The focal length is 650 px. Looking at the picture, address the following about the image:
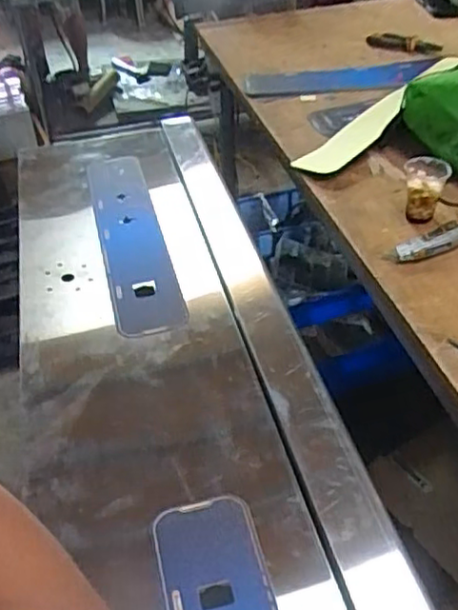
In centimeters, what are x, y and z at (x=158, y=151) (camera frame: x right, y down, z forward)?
(-13.1, -28.5, 121.3)

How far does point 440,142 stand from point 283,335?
44.9cm

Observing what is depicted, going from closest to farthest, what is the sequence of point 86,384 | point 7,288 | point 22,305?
point 86,384, point 22,305, point 7,288

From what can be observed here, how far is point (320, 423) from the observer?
0.71 metres

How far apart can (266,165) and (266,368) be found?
1949mm

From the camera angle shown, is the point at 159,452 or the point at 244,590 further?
the point at 159,452

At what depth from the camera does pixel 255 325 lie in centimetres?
86.4

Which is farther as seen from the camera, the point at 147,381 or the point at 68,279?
the point at 68,279

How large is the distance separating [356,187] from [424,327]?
0.34 metres

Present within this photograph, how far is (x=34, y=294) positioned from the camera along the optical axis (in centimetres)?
92.9

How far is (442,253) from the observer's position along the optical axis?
2.934ft

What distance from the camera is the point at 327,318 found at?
1540mm

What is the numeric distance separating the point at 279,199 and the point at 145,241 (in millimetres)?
903

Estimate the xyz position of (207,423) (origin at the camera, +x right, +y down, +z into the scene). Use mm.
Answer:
(-25, 136, 743)

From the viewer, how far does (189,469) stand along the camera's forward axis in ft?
2.29

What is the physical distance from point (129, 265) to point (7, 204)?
1.31 m

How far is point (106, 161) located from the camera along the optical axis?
1207 mm

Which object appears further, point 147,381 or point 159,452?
point 147,381

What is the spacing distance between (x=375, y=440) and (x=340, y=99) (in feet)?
2.25

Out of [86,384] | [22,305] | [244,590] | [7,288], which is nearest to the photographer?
[244,590]

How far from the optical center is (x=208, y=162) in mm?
1217

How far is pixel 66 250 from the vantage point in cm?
98.5

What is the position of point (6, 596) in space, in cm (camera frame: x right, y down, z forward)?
(-12.1, 15.8, 34.6)
